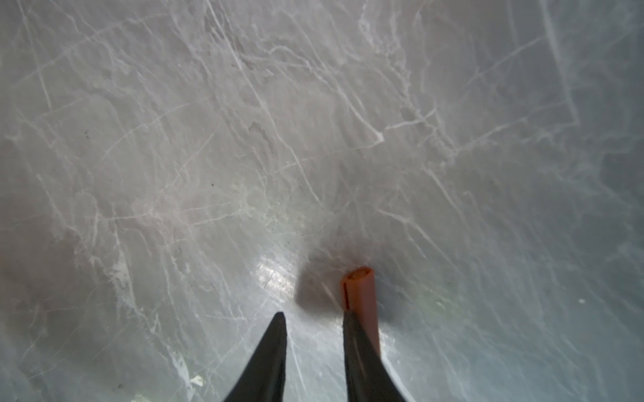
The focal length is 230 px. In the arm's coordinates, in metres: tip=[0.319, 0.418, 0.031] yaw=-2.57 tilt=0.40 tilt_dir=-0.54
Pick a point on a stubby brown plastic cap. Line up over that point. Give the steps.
Stubby brown plastic cap: at (359, 295)
Where the gripper would land: (317, 304)
Error right in the image ≈ 0.019 m
Error up in the image ≈ 0.011 m
Image right, in the arm's axes = (cos(yaw), sin(yaw)) = (cos(-2.57), sin(-2.57)) = (-0.841, -0.541)
Image up, in the arm's axes = (-sin(yaw), cos(yaw)) = (0.541, -0.841)
Move = error right × image right + error up × image up = 0.019 × (-0.841, -0.541) + 0.011 × (0.541, -0.841) = (-0.010, -0.020) m
New position = tip + move = (0.319, 0.418) + (-0.010, -0.020) = (0.309, 0.398) m
Length of the move = √((-0.010)² + (-0.020)²) = 0.022 m
Already lined up (within 0.02 m)? 0.022 ≥ 0.02, so no
